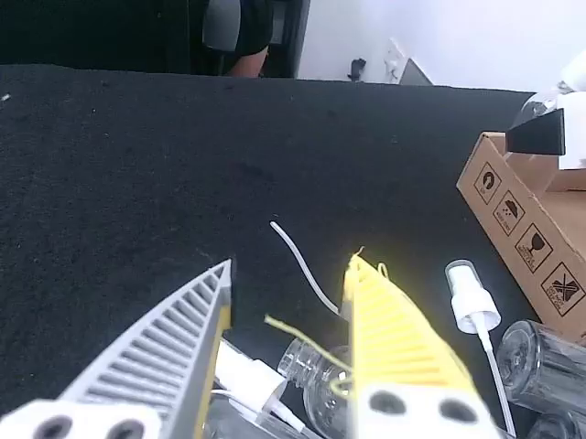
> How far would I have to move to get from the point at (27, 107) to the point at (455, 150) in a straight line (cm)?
Best guess: 39.5 cm.
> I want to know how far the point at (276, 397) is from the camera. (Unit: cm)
About 19.5 cm.
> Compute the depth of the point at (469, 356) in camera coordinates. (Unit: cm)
Its depth is about 24.0 cm.
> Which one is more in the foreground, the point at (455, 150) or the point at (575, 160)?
The point at (575, 160) is closer to the camera.
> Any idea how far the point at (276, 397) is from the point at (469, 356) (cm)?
Estimated: 11.9 cm.
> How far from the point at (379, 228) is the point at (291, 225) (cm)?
About 6.7 cm.
